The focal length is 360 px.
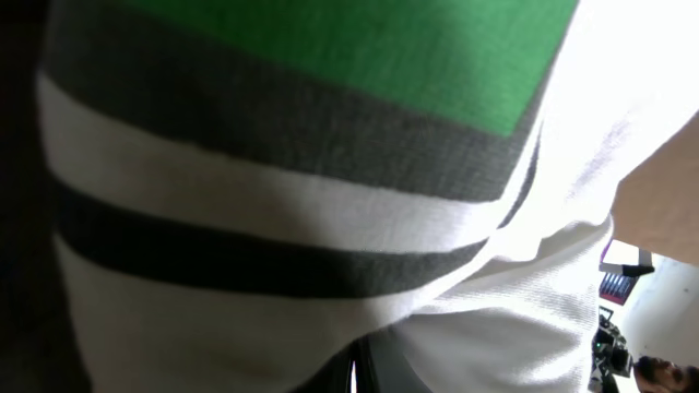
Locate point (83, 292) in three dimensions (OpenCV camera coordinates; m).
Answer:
(-0.055, 0.019, 0.071)

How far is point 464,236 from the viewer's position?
83mm

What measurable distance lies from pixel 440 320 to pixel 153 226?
0.270 ft

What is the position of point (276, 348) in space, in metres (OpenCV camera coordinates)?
(-0.017, 0.034, 0.078)

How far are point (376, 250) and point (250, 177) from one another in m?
0.029

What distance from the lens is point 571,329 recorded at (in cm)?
11.5

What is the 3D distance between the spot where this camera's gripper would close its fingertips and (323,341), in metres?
0.029

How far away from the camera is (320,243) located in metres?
0.069

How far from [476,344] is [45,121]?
11.6cm

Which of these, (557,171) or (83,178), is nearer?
(83,178)

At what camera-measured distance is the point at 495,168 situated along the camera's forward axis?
0.076 m

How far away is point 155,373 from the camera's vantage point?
0.075m

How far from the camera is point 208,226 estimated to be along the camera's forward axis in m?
0.064

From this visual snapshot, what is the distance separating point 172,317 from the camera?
0.230 feet

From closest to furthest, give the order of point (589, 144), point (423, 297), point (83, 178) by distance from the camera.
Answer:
point (83, 178)
point (423, 297)
point (589, 144)

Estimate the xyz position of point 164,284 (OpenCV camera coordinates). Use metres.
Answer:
(-0.036, 0.017, 0.067)

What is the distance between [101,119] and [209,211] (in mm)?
22

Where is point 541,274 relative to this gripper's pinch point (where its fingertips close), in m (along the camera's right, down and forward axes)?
(0.061, -0.009, 0.017)

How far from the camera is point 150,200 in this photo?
6.1 centimetres

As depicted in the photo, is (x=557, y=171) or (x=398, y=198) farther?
(x=557, y=171)

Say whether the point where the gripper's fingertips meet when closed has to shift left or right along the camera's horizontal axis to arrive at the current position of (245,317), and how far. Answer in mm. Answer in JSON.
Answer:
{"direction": "left", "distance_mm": 21}

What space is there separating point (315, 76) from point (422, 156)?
0.97 inches

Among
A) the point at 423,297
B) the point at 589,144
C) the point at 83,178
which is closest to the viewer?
the point at 83,178

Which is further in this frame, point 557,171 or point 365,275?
point 557,171

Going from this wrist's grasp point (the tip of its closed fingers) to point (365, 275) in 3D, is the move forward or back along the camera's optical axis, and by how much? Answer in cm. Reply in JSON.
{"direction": "back", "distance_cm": 2.0}

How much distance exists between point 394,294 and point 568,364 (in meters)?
0.076

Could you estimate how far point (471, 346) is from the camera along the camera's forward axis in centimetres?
10.6
